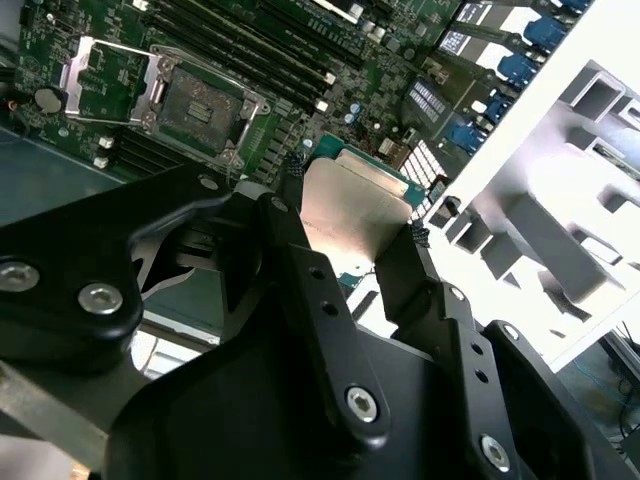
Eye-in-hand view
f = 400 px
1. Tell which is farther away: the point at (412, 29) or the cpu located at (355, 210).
The point at (412, 29)
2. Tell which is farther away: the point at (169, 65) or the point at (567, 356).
The point at (567, 356)
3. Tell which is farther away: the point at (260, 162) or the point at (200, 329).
The point at (260, 162)
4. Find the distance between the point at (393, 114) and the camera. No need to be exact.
334 mm
